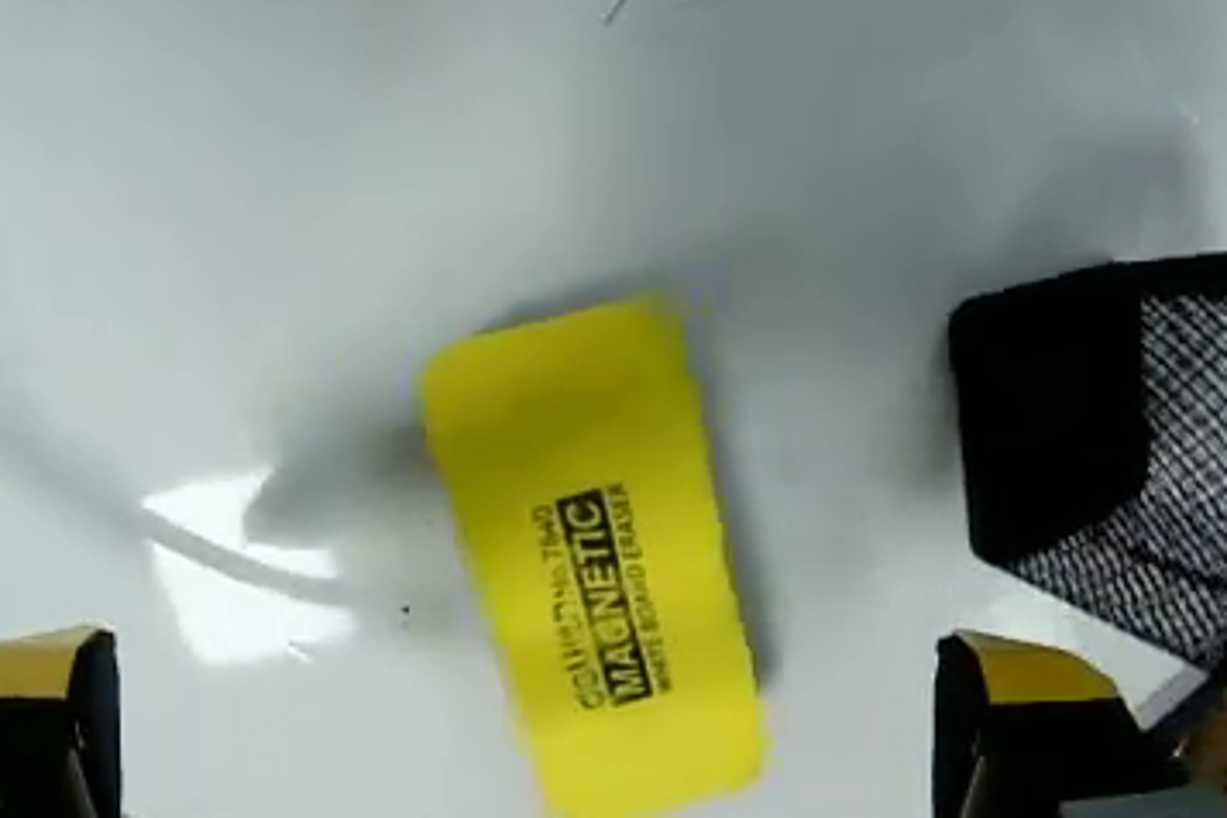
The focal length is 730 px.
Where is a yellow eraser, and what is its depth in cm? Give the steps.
Location: (565, 434)
Edges: (484, 598), (722, 530)
Apparent size = √((722 − 484)² + (598 − 530)²) = 248 px
Real size ≈ 4.8 cm
Depth = focal length × real size / apparent size = 730 × 4.8 / 248 = 14.1 cm
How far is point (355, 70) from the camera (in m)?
0.153
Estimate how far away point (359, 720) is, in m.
0.154
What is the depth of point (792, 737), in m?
0.159
